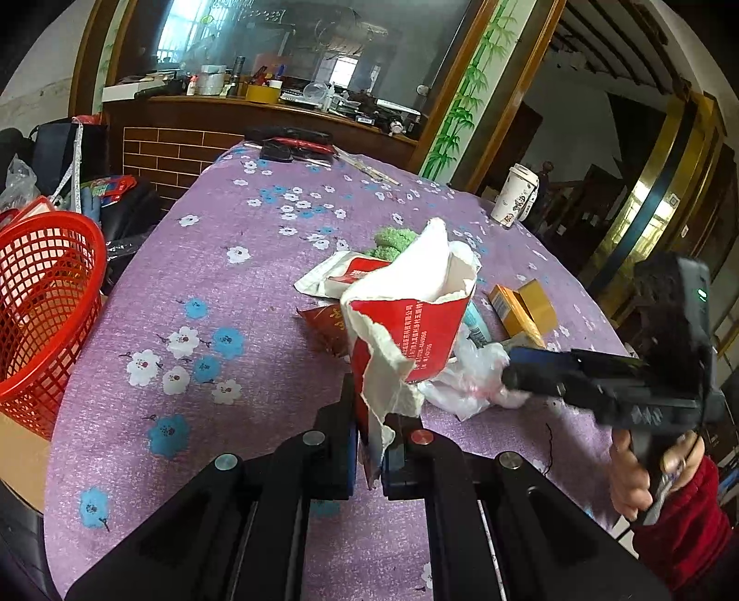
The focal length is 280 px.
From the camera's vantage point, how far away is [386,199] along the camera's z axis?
50.3 centimetres

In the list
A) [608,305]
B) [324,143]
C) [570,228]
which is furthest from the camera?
[570,228]

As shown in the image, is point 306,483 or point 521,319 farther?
point 521,319

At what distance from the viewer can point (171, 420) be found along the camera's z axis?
0.126 meters

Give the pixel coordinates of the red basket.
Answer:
(41, 304)

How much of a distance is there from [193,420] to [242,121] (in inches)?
34.10

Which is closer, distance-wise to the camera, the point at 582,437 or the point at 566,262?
the point at 582,437

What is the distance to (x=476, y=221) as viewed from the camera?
641 mm

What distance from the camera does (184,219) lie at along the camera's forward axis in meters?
0.257

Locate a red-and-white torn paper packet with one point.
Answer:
[407, 318]

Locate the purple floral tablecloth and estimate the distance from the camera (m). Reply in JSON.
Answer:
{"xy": [208, 258], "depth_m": 0.230}

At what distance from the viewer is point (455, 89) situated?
70.7 centimetres

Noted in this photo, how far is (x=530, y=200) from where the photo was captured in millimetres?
666

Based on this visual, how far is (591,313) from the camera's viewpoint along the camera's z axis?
0.515 metres

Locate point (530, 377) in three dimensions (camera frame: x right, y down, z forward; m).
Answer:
(0.098, 0.041, 0.148)

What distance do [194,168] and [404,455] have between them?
3.337ft

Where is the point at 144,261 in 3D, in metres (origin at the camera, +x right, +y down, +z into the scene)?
(-0.202, -0.042, 0.197)

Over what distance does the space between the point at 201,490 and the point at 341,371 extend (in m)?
0.151

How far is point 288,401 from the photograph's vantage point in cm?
16.8

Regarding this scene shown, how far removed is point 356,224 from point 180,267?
0.785ft
